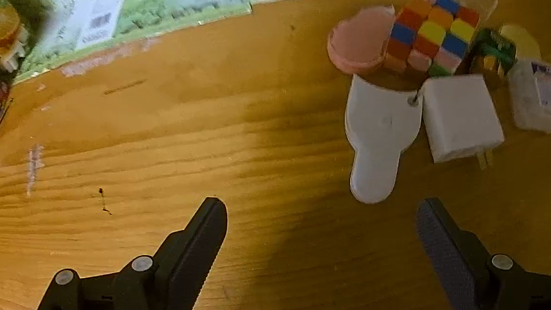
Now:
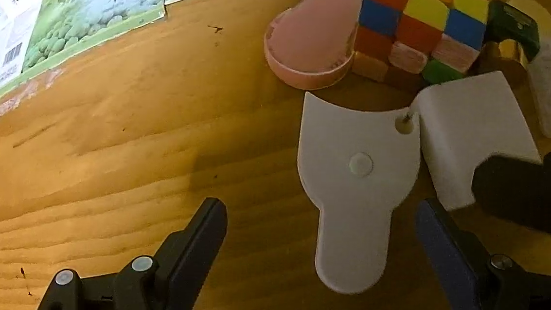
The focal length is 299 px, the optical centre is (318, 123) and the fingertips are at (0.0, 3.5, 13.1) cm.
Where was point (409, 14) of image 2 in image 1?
[421, 34]
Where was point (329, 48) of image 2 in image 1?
[370, 49]
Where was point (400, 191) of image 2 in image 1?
[407, 141]
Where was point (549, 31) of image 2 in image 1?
[529, 53]
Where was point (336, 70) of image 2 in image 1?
[374, 63]
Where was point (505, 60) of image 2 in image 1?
[486, 69]
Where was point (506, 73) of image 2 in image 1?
[486, 78]
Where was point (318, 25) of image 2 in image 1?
[364, 33]
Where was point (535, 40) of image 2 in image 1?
[511, 58]
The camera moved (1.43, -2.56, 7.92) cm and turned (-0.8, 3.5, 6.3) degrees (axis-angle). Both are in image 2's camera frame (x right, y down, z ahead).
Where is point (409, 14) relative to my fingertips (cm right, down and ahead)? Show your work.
In image 1: (421, 34)
Lens distortion: too large to triangulate
Depth by eye: about 11.1 cm
Right of the camera: about 3.6 cm
Down from the camera: about -4.4 cm
Offset = (right, down, depth) - fingertips = (3.6, -4.4, 11.1) - (0.0, 3.5, 13.1) = (3.6, -7.9, -2.0) cm
Would the fingertips close on that exact spot? no
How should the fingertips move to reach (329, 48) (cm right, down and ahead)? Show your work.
In image 1: (370, 49)
Lens distortion: too large to triangulate
Depth by eye: about 14.8 cm
Right of the camera = (x - centre x) * depth / focal length = (329 - 318) * 14.8 / 299 = 0.5 cm
Down from the camera = (y - centre y) * depth / focal length = (48 - 123) * 14.8 / 299 = -3.7 cm
Offset = (right, down, depth) - fingertips = (0.5, -3.7, 14.8) - (0.0, 3.5, 13.1) = (0.5, -7.2, 1.7) cm
Would the fingertips close on that exact spot? no
